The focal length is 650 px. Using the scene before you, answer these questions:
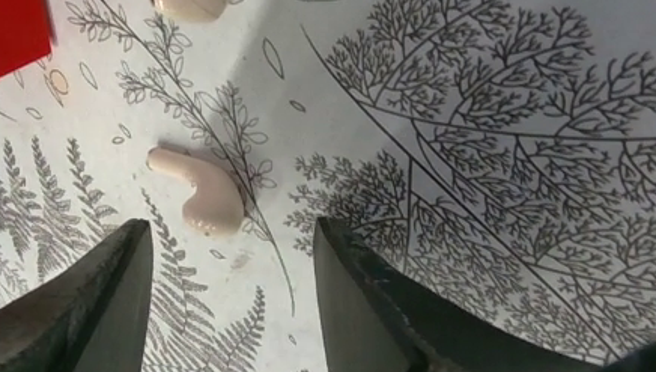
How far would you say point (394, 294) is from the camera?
0.10 metres

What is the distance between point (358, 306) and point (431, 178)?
0.04m

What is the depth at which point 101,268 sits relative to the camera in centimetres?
10.4

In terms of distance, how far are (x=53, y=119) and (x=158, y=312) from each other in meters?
0.07

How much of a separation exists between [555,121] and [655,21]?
22 millimetres

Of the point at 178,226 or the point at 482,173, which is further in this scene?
the point at 178,226

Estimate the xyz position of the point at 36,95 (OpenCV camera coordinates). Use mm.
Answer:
(-88, -27, 185)

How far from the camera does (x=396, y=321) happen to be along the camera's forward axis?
3.44 inches

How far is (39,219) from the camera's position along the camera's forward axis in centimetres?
22.2

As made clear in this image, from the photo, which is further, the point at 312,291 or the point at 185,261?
the point at 185,261

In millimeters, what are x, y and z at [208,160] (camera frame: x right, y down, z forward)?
(-31, -6, 162)

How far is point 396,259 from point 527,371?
80mm

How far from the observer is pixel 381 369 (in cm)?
8.3

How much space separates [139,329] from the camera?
12.6 centimetres

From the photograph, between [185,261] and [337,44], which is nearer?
[337,44]

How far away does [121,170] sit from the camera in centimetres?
18.3

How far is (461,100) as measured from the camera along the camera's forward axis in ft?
0.40

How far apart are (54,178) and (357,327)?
14.4cm

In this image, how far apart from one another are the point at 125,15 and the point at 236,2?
0.113 ft

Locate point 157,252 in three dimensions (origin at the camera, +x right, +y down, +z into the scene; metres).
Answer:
(-0.052, 0.020, 0.195)

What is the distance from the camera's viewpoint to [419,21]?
116 mm

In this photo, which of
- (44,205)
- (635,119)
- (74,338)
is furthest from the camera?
(44,205)

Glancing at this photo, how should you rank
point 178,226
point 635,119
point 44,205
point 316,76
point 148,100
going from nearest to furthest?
point 635,119
point 316,76
point 148,100
point 178,226
point 44,205
